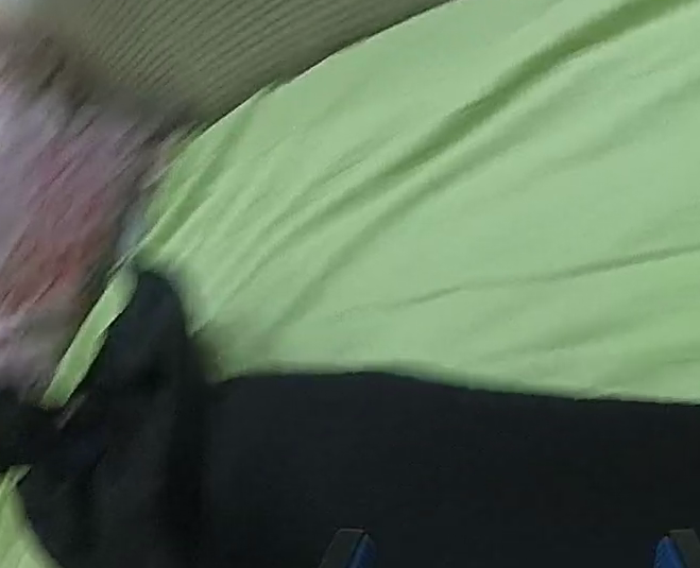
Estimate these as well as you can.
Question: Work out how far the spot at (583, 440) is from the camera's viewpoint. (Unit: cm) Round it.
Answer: About 20 centimeters.

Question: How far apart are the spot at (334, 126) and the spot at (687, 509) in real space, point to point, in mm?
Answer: About 390 millimeters.

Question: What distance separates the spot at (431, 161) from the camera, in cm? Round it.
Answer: About 39 centimeters.

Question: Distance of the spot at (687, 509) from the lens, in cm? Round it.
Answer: About 16 centimeters.

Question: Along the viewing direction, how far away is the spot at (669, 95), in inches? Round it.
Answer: About 12 inches.

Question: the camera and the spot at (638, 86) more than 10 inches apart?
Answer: Yes.

